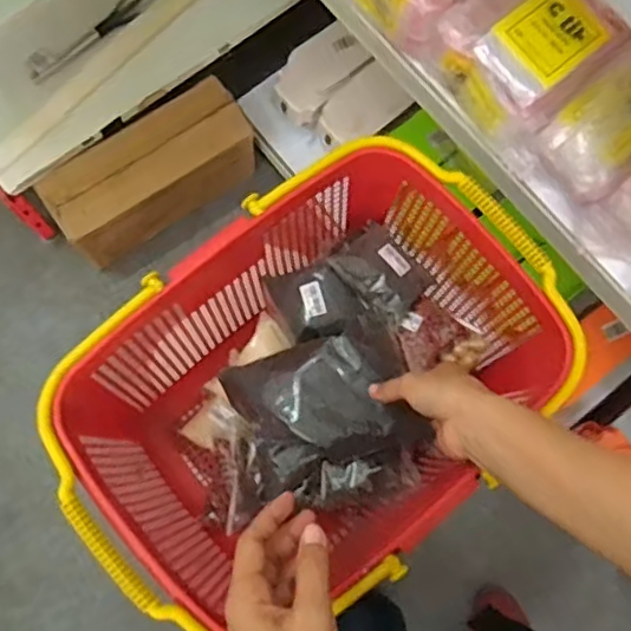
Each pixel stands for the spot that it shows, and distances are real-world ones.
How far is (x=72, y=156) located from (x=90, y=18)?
0.853 ft

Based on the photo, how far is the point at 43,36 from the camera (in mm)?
1301

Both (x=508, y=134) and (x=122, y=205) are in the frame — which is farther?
(x=122, y=205)

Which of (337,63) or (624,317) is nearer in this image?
(624,317)

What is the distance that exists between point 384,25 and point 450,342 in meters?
0.437

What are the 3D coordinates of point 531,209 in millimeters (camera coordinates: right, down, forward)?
(276, -135, 890)

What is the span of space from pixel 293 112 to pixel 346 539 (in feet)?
3.072

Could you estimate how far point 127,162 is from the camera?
1.314 metres

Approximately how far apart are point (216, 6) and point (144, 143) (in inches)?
11.37

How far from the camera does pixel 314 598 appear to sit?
38.6cm

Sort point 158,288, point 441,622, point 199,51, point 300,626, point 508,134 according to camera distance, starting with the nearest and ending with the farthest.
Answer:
point 300,626, point 158,288, point 508,134, point 441,622, point 199,51

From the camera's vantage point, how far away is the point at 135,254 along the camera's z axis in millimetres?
1455

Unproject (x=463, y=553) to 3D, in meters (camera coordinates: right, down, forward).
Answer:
(0.273, 0.439, 1.255)

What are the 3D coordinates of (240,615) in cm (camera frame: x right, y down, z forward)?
(-4.4, 17.5, 39.8)

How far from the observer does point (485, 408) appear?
49.8cm

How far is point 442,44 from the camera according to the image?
2.741 feet

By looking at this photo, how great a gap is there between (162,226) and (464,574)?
90.1 centimetres

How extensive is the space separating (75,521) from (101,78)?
101.2cm

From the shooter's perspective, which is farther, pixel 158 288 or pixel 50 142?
pixel 50 142

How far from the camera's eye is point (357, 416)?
63.1cm

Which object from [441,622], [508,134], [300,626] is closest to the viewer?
[300,626]

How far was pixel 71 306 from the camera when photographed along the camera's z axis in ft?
4.810

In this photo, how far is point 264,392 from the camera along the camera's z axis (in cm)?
64.7
